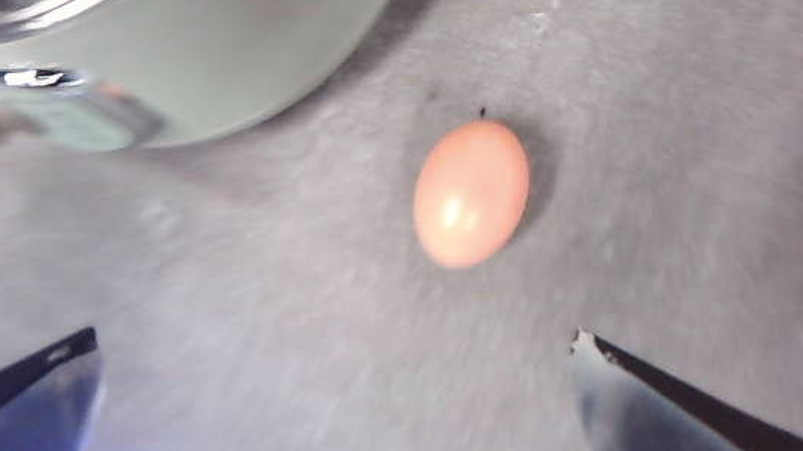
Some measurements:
Which side of the image, left or right, is farther from the pot near (103, 5)?
Right.
If this photo were rotated 180 degrees, would the pot near (103, 5) end up left of centre?
No.
